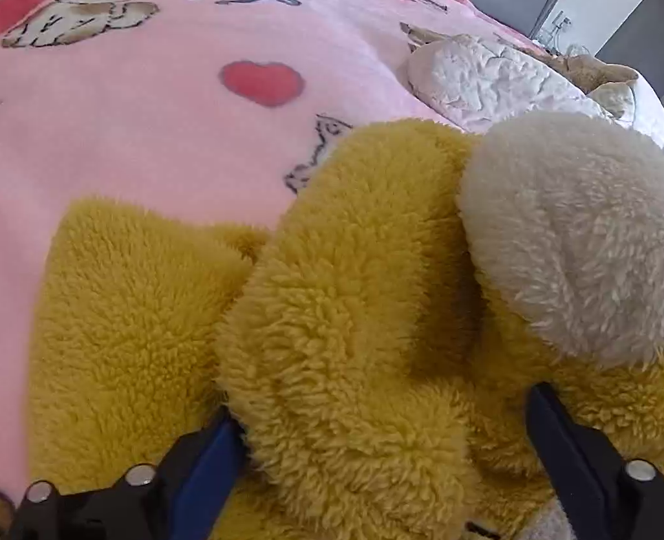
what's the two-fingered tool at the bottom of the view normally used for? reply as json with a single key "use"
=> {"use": "grasping and picking up objects"}
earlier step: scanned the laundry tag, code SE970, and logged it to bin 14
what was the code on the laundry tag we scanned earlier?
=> the laundry tag code was SE970.
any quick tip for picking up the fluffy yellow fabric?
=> pinch a thick fold, lift slowly
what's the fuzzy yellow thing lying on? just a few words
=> a pink blanket with hearts
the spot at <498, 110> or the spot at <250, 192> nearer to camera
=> The spot at <250, 192>.
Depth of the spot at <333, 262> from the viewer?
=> 9.8 cm.
